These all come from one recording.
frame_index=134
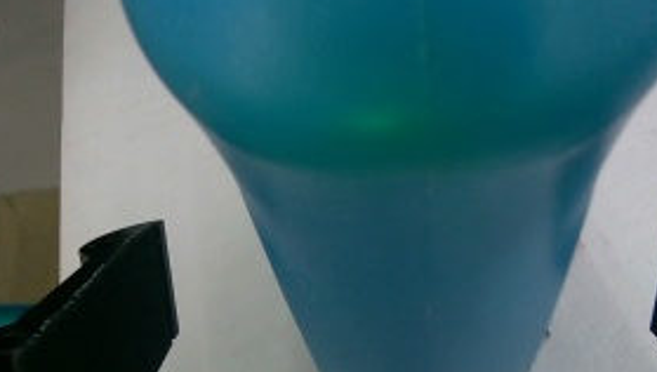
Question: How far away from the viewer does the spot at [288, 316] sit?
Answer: About 19.5 cm from the camera.

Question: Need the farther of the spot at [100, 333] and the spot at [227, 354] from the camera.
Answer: Looks like the spot at [227, 354].

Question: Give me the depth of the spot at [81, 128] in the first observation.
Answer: 27.9 cm from the camera.

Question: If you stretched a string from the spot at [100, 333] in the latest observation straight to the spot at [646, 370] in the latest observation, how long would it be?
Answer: Around 17.0 cm.

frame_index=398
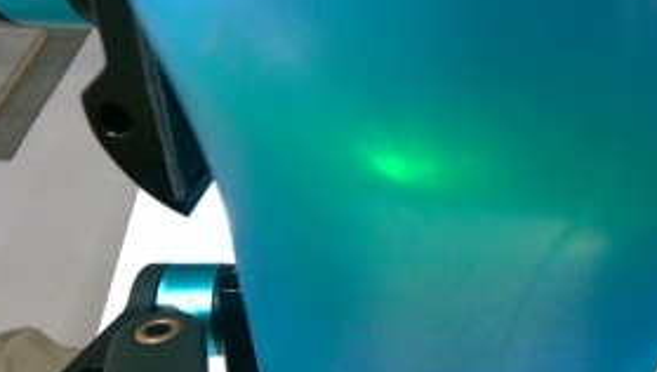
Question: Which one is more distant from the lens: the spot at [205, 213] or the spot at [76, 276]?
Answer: Looks like the spot at [76, 276].

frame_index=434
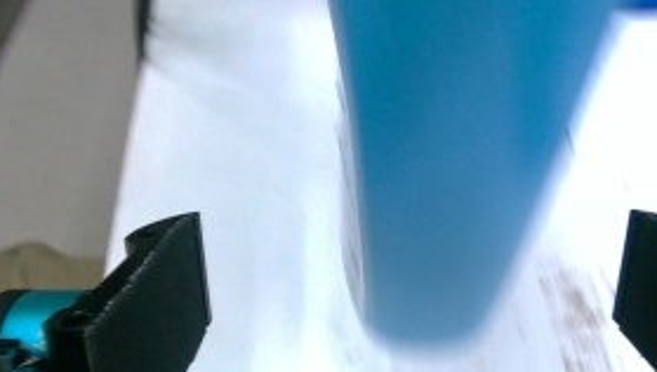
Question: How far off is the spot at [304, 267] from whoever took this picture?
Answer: Close to 26.6 cm.

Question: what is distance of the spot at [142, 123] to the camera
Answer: Maybe 32.3 cm.

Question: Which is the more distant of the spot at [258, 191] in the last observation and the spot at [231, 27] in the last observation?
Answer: Farther: the spot at [231, 27] in the last observation

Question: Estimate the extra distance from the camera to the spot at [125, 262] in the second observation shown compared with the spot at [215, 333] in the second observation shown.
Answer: It's 20.7 cm deeper.

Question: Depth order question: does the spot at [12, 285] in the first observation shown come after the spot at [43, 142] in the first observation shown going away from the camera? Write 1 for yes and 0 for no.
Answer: 0

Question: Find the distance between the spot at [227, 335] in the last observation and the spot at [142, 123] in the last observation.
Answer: Somewhere around 14.9 cm.

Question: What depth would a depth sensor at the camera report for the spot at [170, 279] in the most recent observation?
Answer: Looks like 8.2 cm.

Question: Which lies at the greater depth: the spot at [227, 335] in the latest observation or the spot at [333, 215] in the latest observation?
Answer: The spot at [333, 215] in the latest observation is the more distant one.

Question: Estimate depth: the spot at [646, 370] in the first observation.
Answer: Roughly 16.3 cm.

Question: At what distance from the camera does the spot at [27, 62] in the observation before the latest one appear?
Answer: Maybe 148.2 cm.

